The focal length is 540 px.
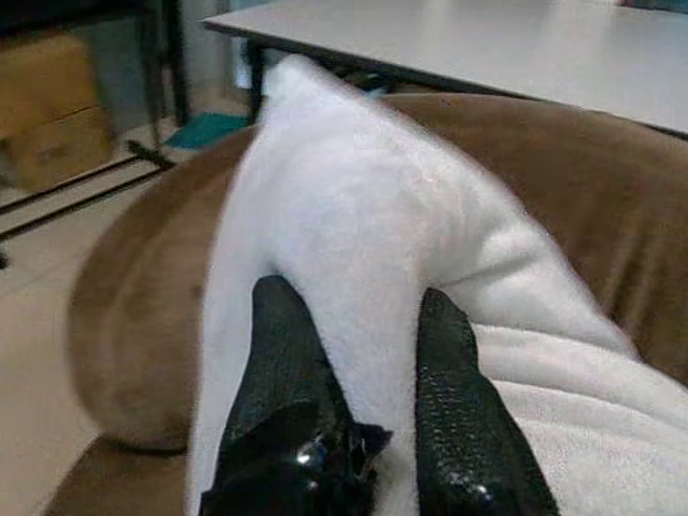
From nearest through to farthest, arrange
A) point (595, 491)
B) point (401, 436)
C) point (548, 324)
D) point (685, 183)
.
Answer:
point (401, 436), point (595, 491), point (548, 324), point (685, 183)

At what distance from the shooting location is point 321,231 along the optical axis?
0.237 ft

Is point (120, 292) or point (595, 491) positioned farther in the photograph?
point (120, 292)

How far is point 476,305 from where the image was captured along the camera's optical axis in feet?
0.385

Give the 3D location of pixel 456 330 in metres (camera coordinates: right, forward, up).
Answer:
(0.014, 0.068, -0.009)

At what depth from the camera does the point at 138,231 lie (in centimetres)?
57.8

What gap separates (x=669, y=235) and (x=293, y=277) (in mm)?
551

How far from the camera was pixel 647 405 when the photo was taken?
0.105 metres

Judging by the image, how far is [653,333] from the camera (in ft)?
1.719

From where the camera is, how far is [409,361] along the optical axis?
6.4 cm

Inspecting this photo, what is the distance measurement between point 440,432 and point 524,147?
1.883 ft

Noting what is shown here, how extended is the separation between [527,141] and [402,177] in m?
0.555

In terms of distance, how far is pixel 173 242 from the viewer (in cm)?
56.6

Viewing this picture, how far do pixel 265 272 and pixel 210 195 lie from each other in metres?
0.528

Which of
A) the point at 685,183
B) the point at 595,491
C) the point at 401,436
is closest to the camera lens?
the point at 401,436

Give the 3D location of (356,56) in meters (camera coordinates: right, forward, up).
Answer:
(0.018, 0.779, 0.289)

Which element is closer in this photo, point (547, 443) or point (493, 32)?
point (547, 443)

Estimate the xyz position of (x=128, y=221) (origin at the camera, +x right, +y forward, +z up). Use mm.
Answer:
(-239, 591, 41)

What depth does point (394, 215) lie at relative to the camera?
0.236ft

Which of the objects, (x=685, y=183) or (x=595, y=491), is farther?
(x=685, y=183)

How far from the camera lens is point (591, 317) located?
0.428 ft

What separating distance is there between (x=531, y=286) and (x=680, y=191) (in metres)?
0.501
